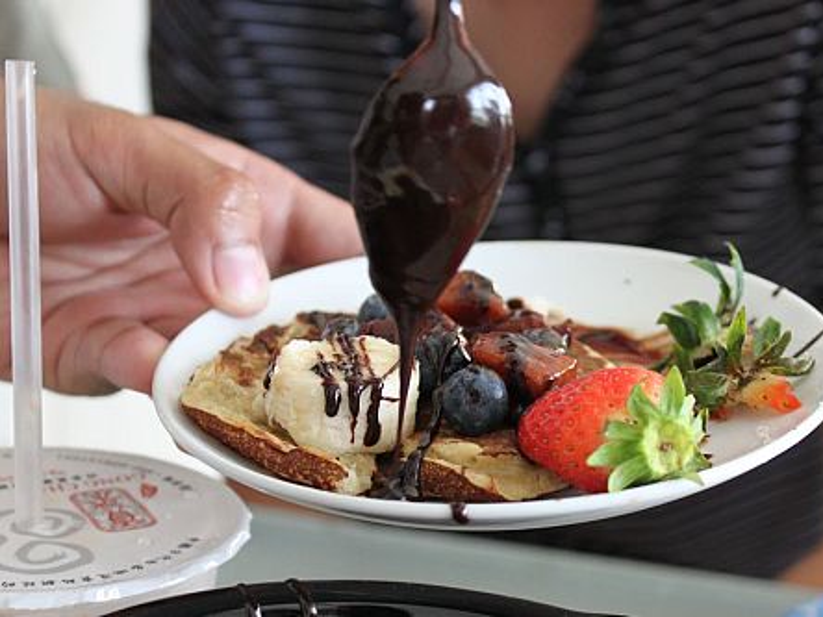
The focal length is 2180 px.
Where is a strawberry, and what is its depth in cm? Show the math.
Location: (616, 430)
Opposite edges: (518, 432), (703, 428)
Apparent size = sqrt((703 - 518)^2 + (432 - 428)^2) = 185 px
True size: about 4.2 cm
Distance from the camera = focal length * true size / apparent size = 2180 * 4.2 / 185 = 49.5 cm
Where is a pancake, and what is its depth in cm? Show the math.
Location: (349, 473)
Opposite edges: (186, 388), (564, 488)
Apparent size = sqrt((564 - 186)^2 + (488 - 388)^2) = 391 px
True size: about 9.1 cm
Distance from the camera = focal length * true size / apparent size = 2180 * 9.1 / 391 = 50.7 cm
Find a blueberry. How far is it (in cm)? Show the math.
Location: (473, 401)
Opposite edges: (447, 380), (503, 423)
Apparent size = sqrt((503 - 447)^2 + (423 - 380)^2) = 71 px
True size: about 1.7 cm
Distance from the camera = focal length * true size / apparent size = 2180 * 1.7 / 71 = 52.2 cm
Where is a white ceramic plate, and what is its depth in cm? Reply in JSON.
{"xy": [577, 297], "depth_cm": 61.8}
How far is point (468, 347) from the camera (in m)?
0.543
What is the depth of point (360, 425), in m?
0.510
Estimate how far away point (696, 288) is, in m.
0.602
